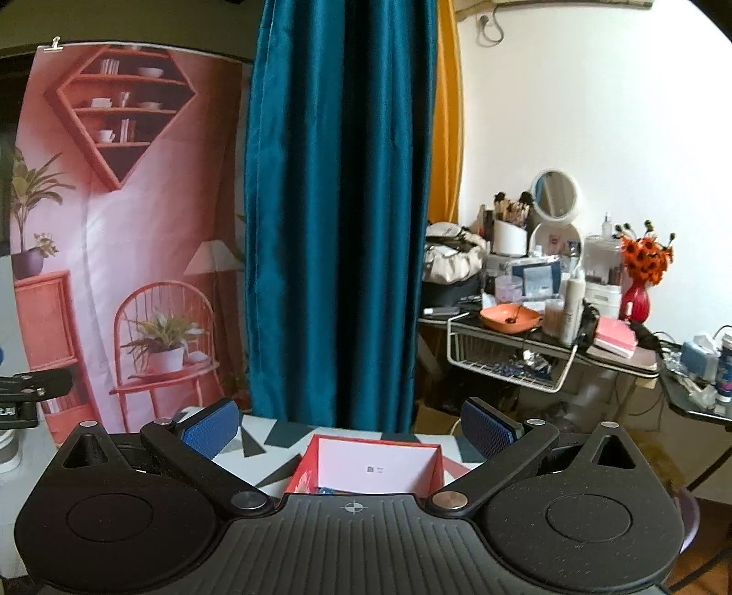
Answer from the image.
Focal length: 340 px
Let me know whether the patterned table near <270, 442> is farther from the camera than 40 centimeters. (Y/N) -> Y
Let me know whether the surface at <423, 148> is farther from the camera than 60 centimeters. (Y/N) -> Y
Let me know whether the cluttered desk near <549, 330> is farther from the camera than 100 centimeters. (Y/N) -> N
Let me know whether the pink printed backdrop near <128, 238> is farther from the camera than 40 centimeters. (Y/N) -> Y
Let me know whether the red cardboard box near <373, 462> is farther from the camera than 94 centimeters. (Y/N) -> N
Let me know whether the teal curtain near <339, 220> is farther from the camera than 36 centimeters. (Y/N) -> Y
